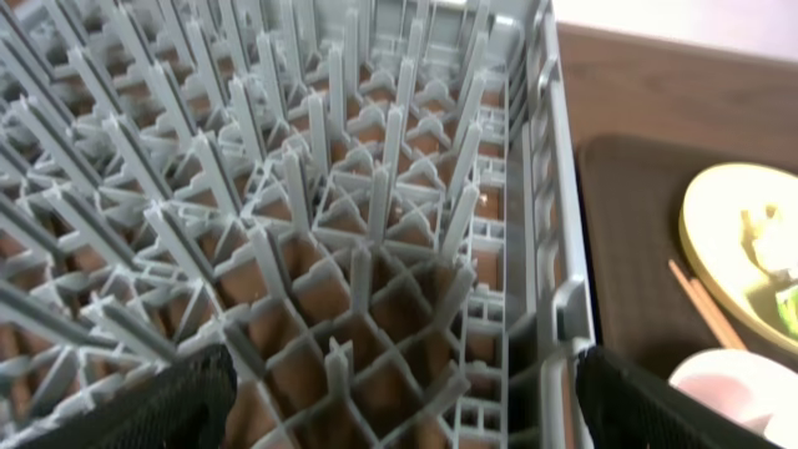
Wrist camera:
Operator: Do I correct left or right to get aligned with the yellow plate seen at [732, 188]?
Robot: right
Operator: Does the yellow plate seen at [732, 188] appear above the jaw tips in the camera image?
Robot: yes
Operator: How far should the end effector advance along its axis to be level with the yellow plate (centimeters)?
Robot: 26.8 cm
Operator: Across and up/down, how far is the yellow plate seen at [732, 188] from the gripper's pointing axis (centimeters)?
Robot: 29.7 cm right, then 5.7 cm down
